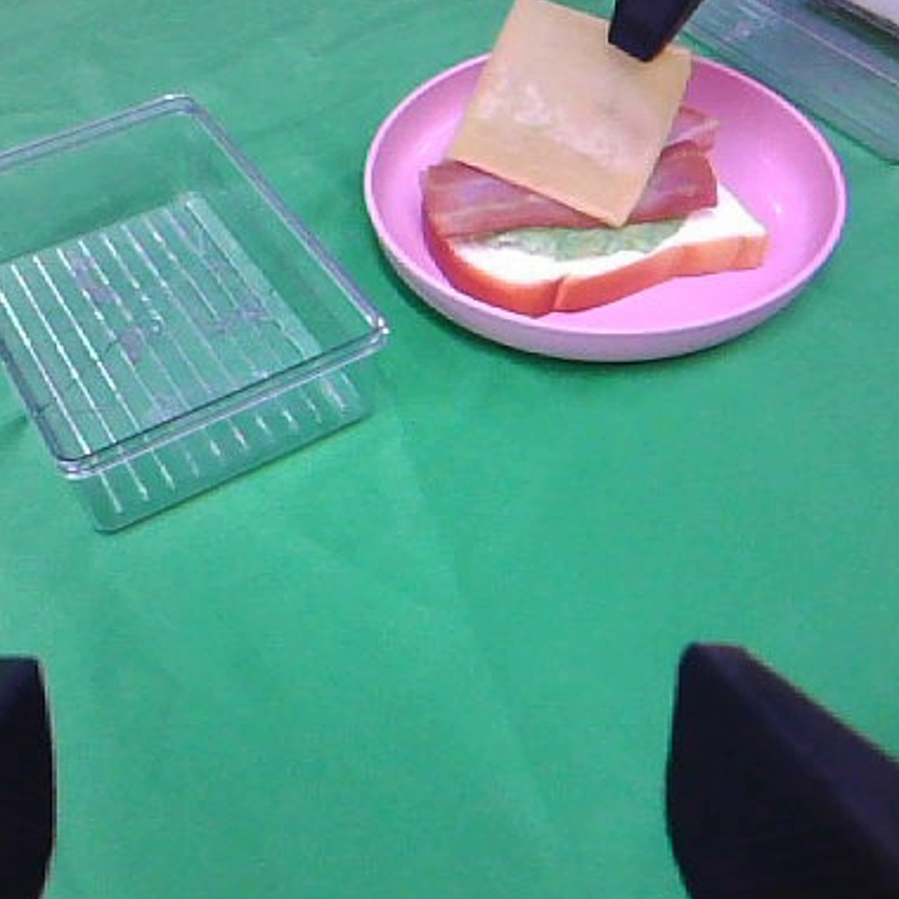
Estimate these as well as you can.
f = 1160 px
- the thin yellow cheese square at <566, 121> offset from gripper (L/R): Right 9.9 centimeters
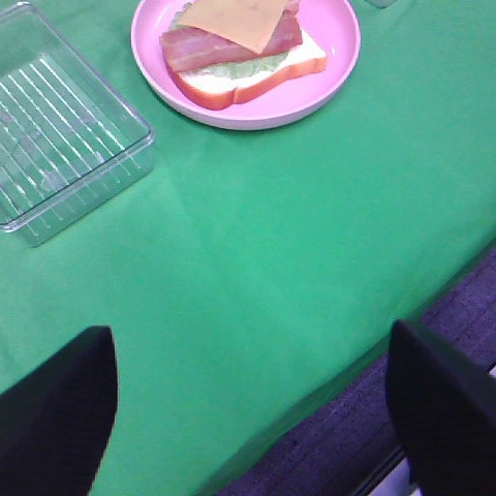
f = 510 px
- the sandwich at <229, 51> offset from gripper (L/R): Left 1.3 centimeters
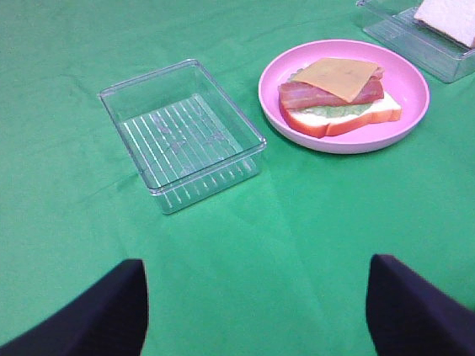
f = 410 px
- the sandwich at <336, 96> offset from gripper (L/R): Right 10.5 centimeters
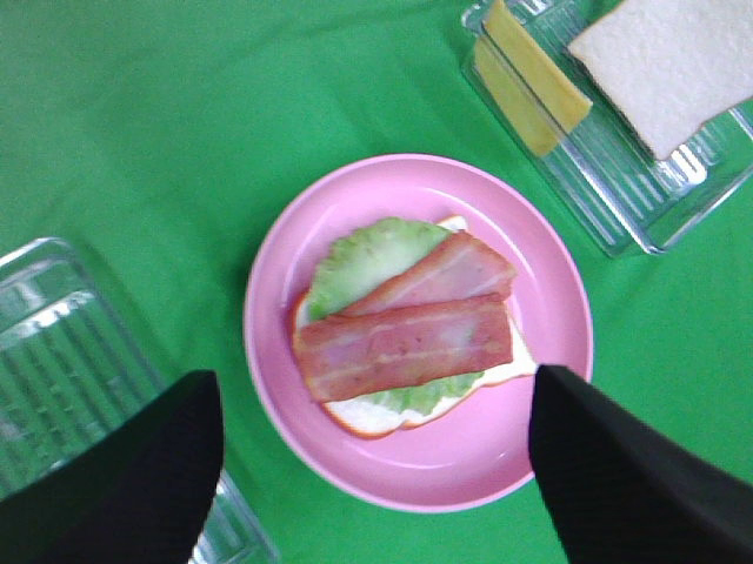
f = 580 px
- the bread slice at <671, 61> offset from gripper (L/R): Right 20.7 centimeters
